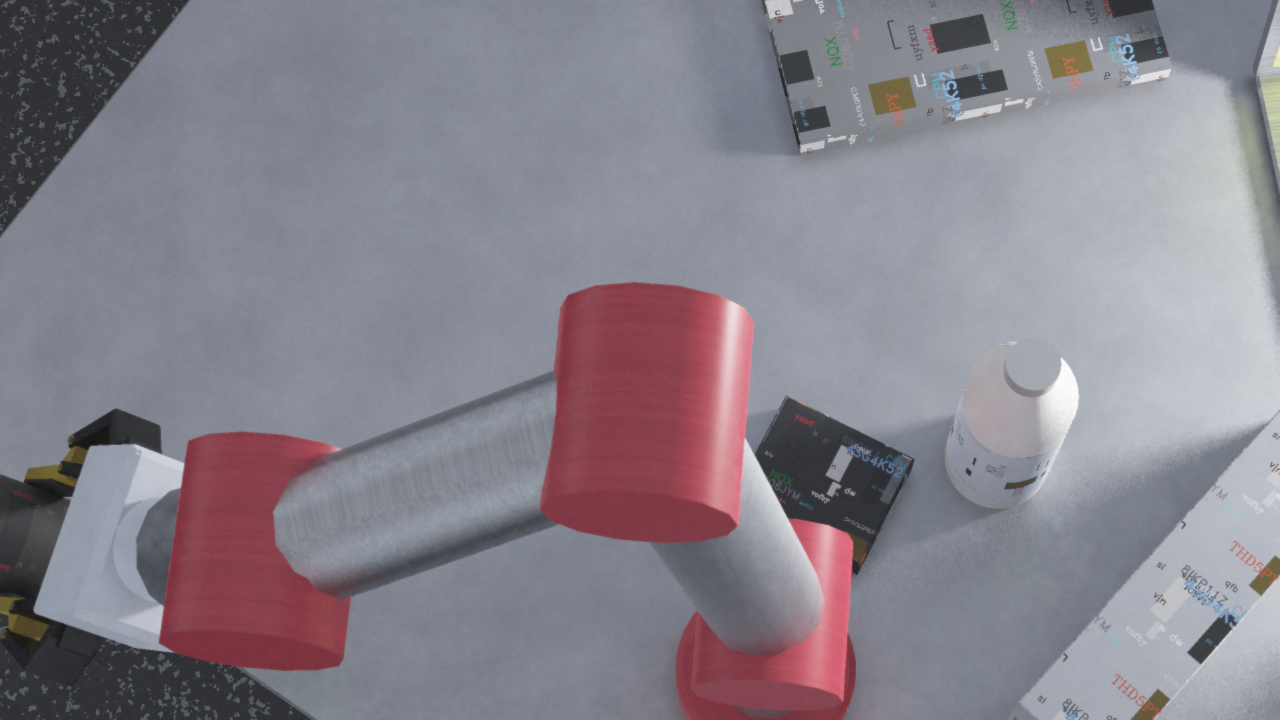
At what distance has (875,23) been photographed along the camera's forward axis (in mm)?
1696

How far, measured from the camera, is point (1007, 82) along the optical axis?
168.1 centimetres

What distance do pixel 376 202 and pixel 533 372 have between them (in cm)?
15.0

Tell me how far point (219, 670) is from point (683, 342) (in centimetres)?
127.9

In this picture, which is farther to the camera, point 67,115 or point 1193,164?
point 67,115

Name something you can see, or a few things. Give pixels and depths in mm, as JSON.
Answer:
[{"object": "box", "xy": [832, 474], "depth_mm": 1598}]

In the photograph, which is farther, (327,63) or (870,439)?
(327,63)

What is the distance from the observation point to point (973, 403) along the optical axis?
58.97 inches

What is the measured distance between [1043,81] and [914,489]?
272mm

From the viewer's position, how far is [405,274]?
167.1 cm

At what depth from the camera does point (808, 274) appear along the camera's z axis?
1.667 metres

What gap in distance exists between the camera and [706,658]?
1399 mm

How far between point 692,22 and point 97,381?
1.431ft

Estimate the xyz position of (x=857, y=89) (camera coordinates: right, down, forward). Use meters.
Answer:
(0.135, -0.168, 1.682)

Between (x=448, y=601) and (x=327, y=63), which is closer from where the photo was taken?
(x=448, y=601)

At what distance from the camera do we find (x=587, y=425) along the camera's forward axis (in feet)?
3.484

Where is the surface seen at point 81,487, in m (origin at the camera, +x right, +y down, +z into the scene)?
(-0.268, 0.061, 1.295)

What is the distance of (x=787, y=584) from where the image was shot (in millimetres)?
1298
